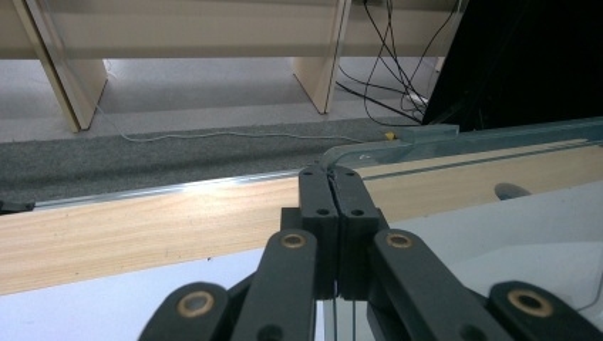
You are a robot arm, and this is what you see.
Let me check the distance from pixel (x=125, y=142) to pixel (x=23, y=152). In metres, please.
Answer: Roughly 0.367 metres in a straight line.
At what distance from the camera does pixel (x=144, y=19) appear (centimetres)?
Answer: Its depth is about 117.8 centimetres.
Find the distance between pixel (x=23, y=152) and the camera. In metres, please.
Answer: Around 1.221 metres.
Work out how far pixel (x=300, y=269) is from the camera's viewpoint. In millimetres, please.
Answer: It's roughly 61 millimetres from the lens.
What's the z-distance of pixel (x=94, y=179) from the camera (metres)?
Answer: The camera is 1.160 metres from pixel (x=94, y=179).
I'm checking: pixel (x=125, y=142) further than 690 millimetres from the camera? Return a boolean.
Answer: True
